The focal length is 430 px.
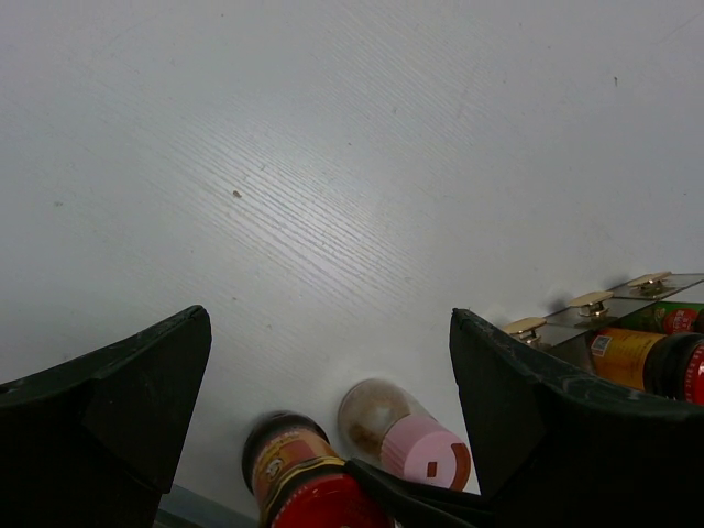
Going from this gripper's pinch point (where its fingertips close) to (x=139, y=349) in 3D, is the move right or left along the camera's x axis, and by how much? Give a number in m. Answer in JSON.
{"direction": "left", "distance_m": 0.043}

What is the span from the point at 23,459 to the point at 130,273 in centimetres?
26.3

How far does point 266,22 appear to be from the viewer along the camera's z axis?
337 mm

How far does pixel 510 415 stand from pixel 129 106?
32.2 centimetres

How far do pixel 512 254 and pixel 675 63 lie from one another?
0.308 meters

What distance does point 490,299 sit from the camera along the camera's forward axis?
396mm

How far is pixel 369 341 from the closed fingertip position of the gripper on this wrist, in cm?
21.6

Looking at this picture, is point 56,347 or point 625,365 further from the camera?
point 625,365

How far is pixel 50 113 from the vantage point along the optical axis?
0.956 feet

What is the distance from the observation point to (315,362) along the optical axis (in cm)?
34.6

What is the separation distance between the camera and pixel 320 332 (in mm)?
347

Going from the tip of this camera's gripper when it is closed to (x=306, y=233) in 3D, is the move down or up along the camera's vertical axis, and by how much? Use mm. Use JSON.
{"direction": "up", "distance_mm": 44}

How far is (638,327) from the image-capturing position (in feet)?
1.255

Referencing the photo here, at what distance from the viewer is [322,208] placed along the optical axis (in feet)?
1.144

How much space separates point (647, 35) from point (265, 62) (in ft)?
1.371

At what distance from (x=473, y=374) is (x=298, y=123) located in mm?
276

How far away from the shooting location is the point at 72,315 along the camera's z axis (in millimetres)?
294

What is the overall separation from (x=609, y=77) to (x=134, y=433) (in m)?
0.531

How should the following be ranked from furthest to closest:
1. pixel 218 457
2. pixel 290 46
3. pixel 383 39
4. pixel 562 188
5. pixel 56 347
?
pixel 562 188
pixel 383 39
pixel 290 46
pixel 218 457
pixel 56 347

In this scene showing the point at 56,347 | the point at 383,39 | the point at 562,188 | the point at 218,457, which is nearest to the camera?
the point at 56,347

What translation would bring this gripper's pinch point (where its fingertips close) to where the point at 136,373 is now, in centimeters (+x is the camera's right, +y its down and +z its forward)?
(-4.2, 0.7, -5.1)

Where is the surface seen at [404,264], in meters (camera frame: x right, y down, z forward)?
(0.052, -0.003, 0.370)

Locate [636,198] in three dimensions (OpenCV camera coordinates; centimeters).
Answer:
(31.1, -7.4, 45.4)

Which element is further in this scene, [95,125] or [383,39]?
[383,39]

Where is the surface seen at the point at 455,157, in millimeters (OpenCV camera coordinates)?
(101, -99, 387)

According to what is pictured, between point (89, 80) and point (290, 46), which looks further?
point (290, 46)

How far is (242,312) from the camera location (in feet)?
1.079
